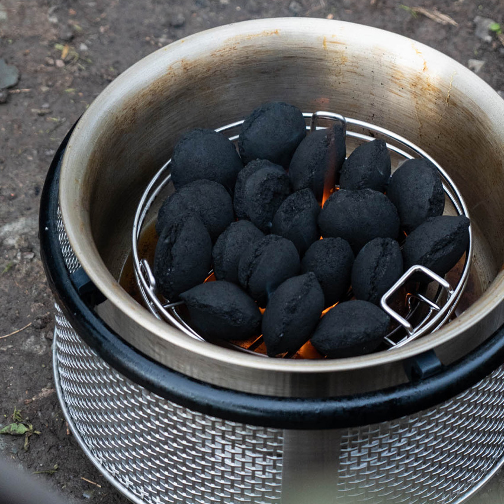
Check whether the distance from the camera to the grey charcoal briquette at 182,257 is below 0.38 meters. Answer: Nope
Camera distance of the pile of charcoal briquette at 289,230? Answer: ~0.60 meters
